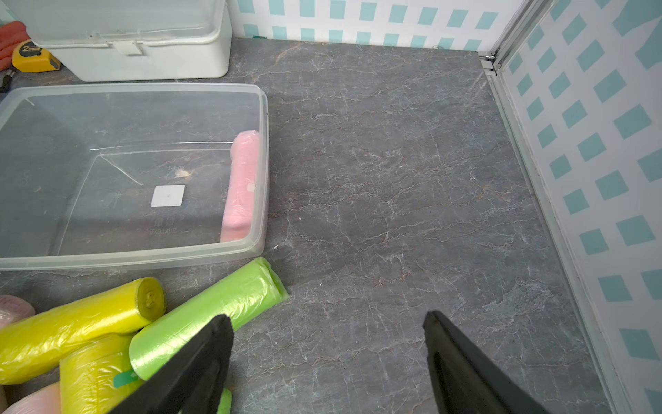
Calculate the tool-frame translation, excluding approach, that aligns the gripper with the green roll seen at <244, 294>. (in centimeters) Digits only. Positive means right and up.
(-8.7, -10.2)

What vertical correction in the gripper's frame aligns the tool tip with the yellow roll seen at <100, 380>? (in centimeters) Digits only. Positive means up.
-13.4

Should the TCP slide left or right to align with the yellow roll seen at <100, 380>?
left

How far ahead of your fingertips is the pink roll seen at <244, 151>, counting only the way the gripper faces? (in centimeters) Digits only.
23.1

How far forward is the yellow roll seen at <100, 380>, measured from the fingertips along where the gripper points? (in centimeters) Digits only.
5.2

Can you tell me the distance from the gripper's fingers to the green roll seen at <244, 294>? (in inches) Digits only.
6.9

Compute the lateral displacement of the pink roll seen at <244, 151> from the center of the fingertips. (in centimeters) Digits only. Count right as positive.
-10.8

